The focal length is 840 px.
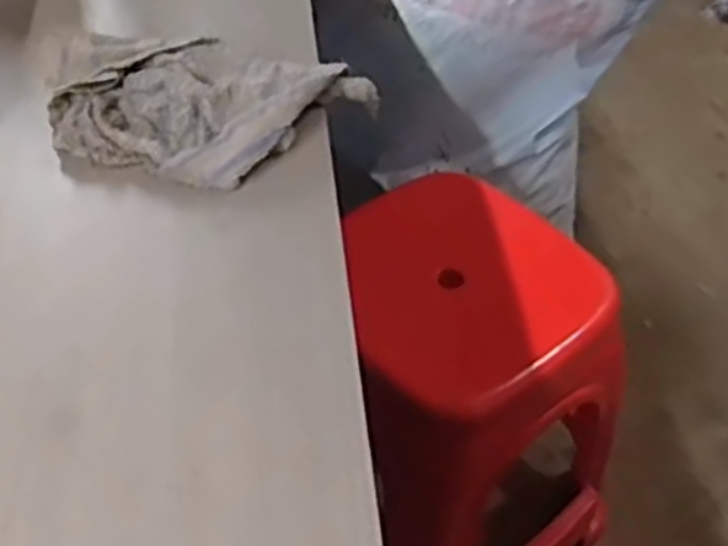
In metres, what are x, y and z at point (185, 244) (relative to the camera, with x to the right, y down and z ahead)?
(-0.117, -0.019, 0.540)

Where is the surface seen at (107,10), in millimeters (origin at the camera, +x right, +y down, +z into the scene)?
(-238, -243, 758)

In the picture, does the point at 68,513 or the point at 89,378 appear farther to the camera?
the point at 89,378

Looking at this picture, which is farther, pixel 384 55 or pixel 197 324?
pixel 384 55

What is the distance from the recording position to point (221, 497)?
1.403 feet

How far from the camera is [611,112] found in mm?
1796

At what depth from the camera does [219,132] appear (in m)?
0.591

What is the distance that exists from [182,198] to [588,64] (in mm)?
725

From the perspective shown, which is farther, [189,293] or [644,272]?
[644,272]

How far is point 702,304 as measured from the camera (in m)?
1.488

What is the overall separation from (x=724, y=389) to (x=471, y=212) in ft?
2.088

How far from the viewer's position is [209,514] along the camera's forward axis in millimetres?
421

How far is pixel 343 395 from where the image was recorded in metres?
0.466

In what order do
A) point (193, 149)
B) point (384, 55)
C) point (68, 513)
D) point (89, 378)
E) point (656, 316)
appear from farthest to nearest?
1. point (656, 316)
2. point (384, 55)
3. point (193, 149)
4. point (89, 378)
5. point (68, 513)

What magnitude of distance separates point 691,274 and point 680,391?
0.930 feet

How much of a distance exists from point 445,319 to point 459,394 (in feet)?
0.283

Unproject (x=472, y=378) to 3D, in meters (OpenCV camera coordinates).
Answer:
(0.102, 0.100, 0.813)

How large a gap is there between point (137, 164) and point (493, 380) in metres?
0.401

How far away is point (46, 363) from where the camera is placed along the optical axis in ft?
1.553

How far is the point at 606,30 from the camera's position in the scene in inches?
42.90

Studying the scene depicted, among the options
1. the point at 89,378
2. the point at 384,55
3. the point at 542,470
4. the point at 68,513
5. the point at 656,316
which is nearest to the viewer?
the point at 68,513

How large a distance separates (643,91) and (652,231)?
0.395 m

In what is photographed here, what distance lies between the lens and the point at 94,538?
1.344ft
